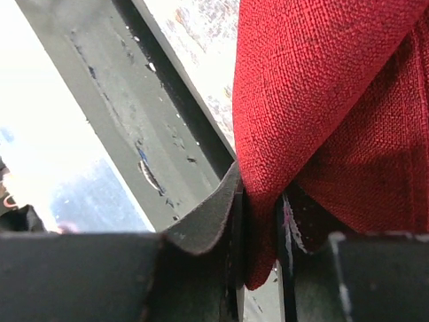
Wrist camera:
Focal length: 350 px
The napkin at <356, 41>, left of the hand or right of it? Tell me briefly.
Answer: I'm going with right.
